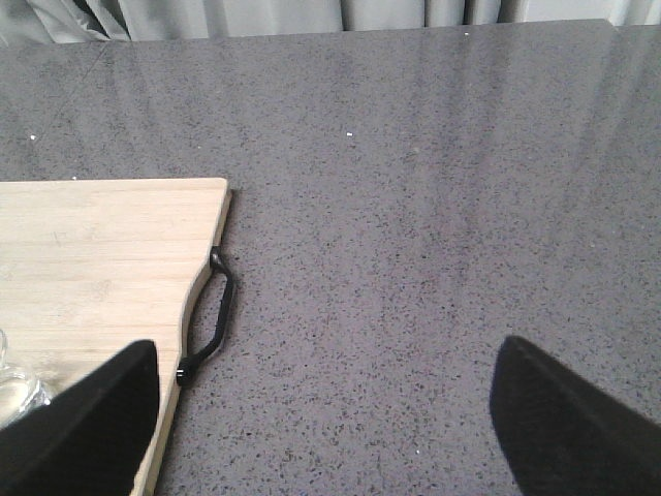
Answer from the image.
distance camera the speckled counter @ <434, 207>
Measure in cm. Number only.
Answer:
43.3
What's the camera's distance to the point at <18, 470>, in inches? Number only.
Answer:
2.6
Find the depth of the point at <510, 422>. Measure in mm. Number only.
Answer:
109
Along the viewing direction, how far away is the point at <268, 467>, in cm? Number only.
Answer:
28.7
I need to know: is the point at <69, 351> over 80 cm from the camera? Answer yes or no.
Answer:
no
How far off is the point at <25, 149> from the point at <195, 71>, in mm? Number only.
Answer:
212
